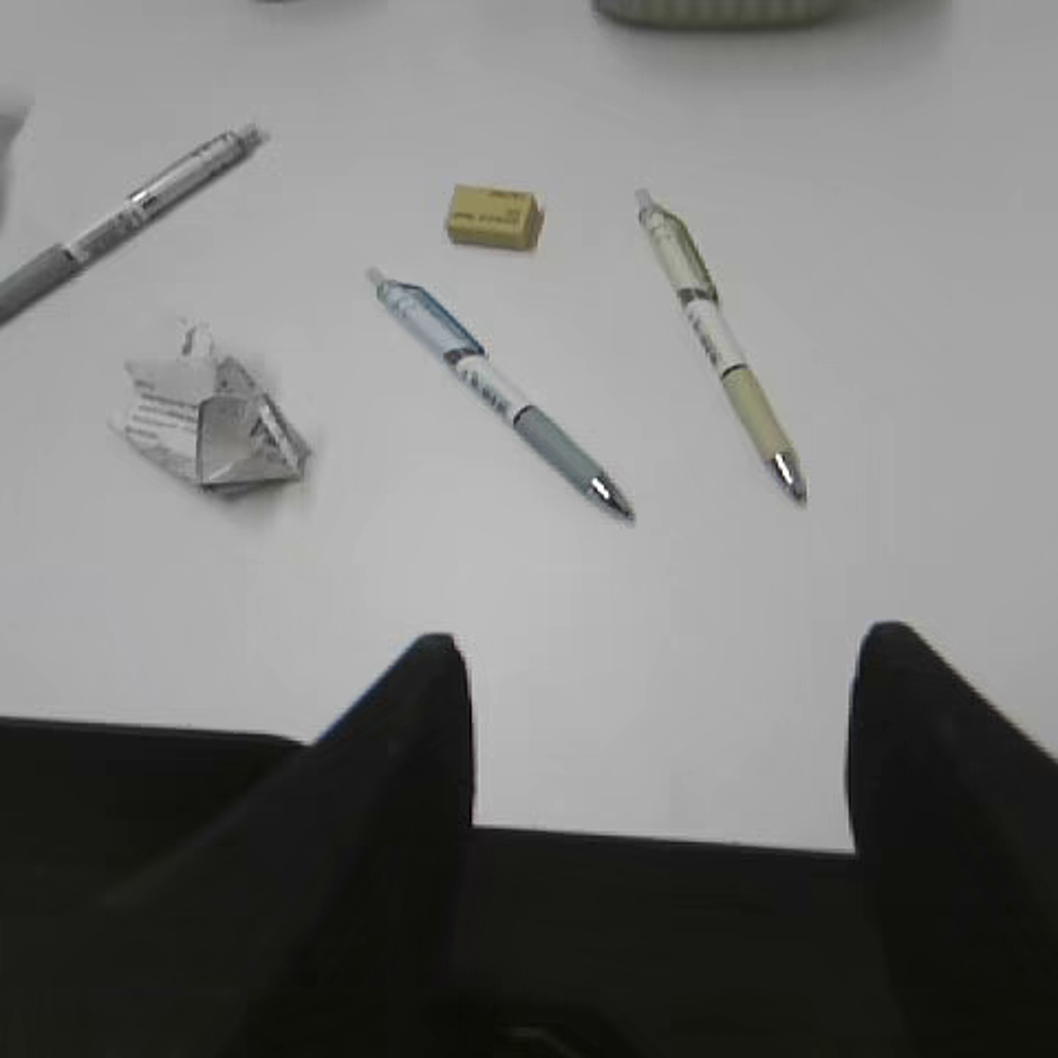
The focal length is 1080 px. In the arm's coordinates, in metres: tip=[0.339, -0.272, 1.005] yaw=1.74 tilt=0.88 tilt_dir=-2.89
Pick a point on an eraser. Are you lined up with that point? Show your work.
Eraser: at (486, 214)
Spot straight below the gripper: (737, 901)
Error right in the image: about -0.085 m
Error up in the image: about 0.250 m
Image right, in the arm's axes = (cos(yaw), sin(yaw)) = (cos(1.74), sin(1.74)) = (-0.168, 0.986)
Image up, in the arm's axes = (-sin(yaw), cos(yaw)) = (-0.986, -0.168)
Move = error right * image right + error up * image up = -0.085 * (-0.168, 0.986) + 0.250 * (-0.986, -0.168) = (-0.232, -0.126) m
New position = tip + move = (0.339, -0.272) + (-0.232, -0.126) = (0.107, -0.398) m
Distance to move = sqrt((-0.232)^2 + (-0.126)^2) = 0.264 m
Lined up (within 0.02 m)? 0.264 >= 0.02, so no
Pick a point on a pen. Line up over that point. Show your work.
Pen: at (408, 303)
Spot straight below the gripper: (737, 901)
Error right in the image: about -0.113 m
Error up in the image: about 0.212 m
Image right, in the arm's axes = (cos(yaw), sin(yaw)) = (cos(1.74), sin(1.74)) = (-0.168, 0.986)
Image up, in the arm's axes = (-sin(yaw), cos(yaw)) = (-0.986, -0.168)
Move = error right * image right + error up * image up = -0.113 * (-0.168, 0.986) + 0.212 * (-0.986, -0.168) = (-0.190, -0.147) m
New position = tip + move = (0.339, -0.272) + (-0.190, -0.147) = (0.149, -0.419) m
Distance to move = sqrt((-0.190)^2 + (-0.147)^2) = 0.240 m
Lined up to begin with (within 0.02 m)? 0.240 >= 0.02, so no
